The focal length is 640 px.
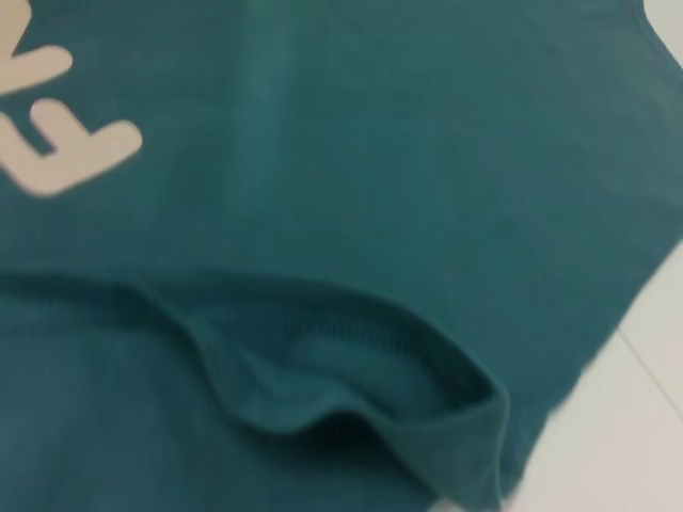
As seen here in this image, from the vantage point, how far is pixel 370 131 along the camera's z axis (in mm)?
303

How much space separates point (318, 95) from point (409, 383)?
136 millimetres

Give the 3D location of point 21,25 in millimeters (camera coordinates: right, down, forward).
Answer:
(-116, -83, 232)

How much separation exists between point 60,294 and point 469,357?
0.511ft

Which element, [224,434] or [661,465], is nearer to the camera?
[224,434]

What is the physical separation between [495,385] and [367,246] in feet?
0.252

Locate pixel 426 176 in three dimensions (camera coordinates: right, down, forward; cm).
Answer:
(3.8, -3.9, 31.0)

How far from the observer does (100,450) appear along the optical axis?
182 millimetres

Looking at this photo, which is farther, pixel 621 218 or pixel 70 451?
pixel 621 218

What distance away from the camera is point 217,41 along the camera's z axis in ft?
0.907

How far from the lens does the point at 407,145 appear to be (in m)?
0.313

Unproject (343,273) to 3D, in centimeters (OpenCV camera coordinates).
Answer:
(-0.2, 0.6, 25.6)

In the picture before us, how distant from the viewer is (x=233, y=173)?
0.819 ft

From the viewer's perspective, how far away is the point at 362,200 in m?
0.281

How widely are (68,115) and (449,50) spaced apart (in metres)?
0.222

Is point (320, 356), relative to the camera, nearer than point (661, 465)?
Yes

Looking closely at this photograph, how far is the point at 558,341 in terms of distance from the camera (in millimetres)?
308

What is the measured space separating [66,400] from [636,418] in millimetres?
259

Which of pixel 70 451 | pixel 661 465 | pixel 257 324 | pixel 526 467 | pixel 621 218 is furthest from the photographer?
pixel 621 218

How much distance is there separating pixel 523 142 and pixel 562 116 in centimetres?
5.4

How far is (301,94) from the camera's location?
0.289 meters

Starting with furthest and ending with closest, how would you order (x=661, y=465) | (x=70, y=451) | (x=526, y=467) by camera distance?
(x=661, y=465)
(x=526, y=467)
(x=70, y=451)

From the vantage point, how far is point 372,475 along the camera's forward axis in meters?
0.223
